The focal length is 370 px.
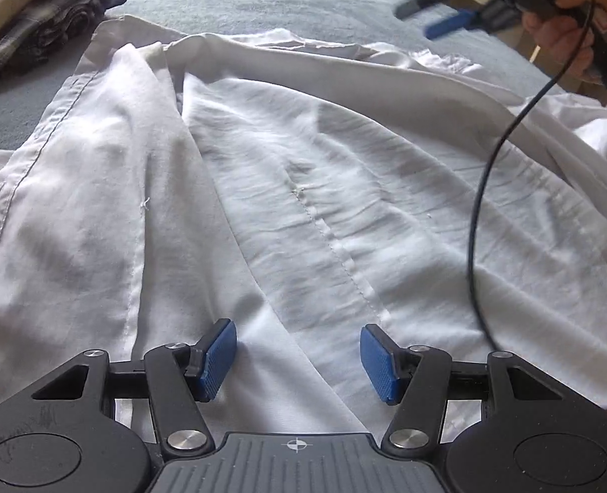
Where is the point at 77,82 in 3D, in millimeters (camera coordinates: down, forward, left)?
(-136, 250, 187)

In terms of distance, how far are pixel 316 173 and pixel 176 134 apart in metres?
0.086

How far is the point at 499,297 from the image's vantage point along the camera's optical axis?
7.97 inches

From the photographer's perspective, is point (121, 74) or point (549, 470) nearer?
point (549, 470)

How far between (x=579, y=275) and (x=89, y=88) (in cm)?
40.9

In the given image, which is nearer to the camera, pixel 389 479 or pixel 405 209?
pixel 389 479

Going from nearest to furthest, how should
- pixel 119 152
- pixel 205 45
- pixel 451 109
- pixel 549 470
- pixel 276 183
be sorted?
pixel 549 470 → pixel 119 152 → pixel 276 183 → pixel 205 45 → pixel 451 109

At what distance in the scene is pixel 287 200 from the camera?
0.206 metres

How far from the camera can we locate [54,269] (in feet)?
0.472

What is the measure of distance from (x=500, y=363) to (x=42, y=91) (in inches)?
13.67

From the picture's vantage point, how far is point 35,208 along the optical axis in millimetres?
152

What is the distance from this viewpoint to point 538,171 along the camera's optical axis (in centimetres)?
28.6

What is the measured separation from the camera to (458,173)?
0.267 m

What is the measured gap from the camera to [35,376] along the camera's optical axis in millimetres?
122

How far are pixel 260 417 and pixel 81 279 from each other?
0.096 metres

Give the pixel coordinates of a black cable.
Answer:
(481, 193)

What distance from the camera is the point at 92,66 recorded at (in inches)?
10.72

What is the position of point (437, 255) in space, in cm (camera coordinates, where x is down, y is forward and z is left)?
(0.5, 21.1, -7.8)

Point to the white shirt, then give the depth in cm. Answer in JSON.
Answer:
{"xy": [276, 174], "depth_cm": 21.8}
